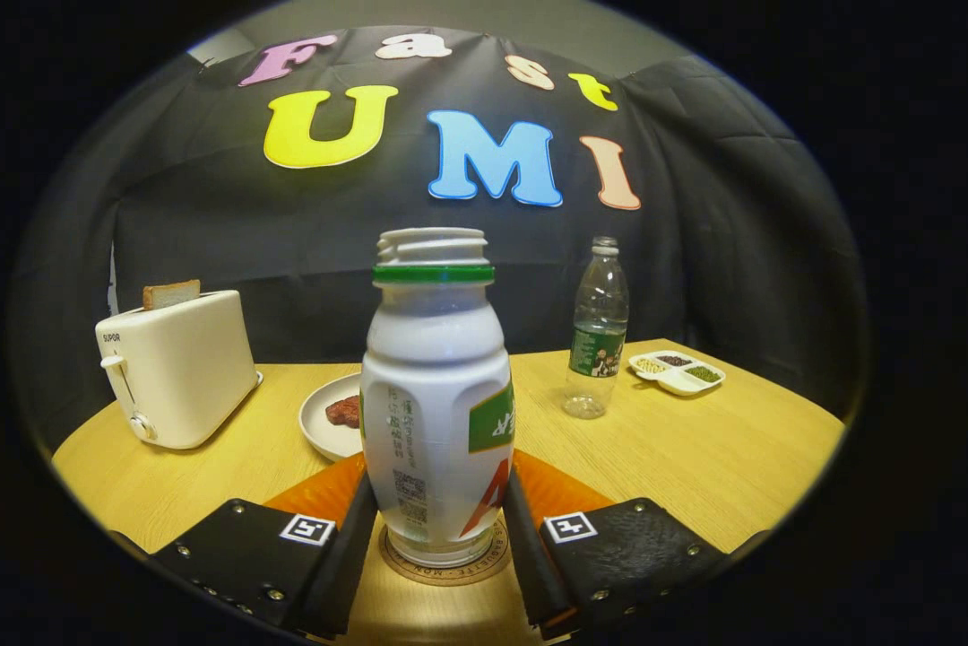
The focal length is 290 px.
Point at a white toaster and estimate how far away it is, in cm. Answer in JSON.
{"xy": [198, 371], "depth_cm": 21.9}
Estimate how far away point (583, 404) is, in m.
0.28
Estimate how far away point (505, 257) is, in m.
0.60
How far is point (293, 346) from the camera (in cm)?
51.5
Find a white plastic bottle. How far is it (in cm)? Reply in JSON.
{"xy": [437, 396], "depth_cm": 7.8}
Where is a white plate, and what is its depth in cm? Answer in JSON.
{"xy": [333, 438], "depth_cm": 25.4}
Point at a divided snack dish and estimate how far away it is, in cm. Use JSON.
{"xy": [664, 366], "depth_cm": 37.1}
